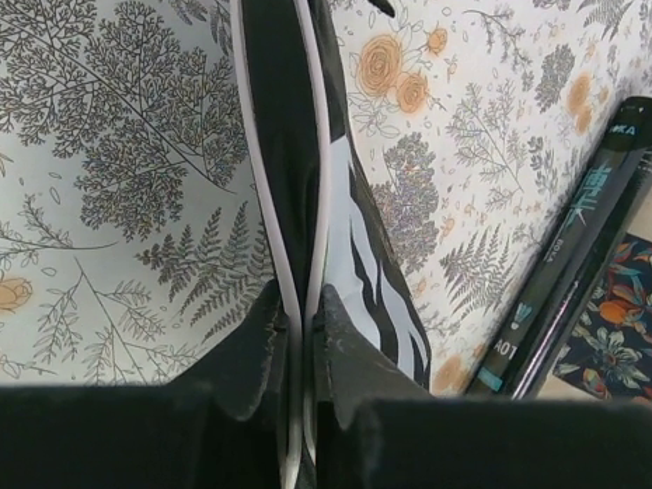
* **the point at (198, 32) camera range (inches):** 10.2
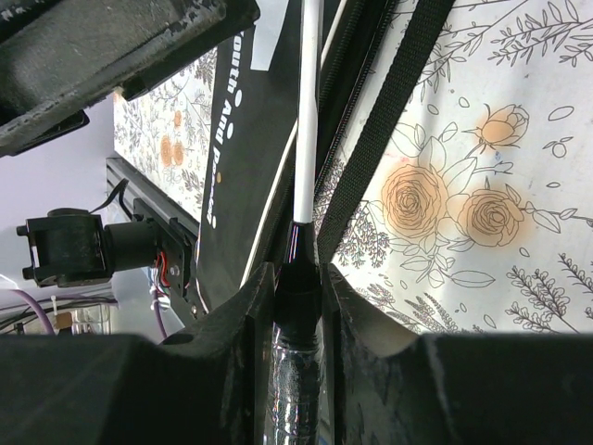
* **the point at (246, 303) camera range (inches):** 3.9
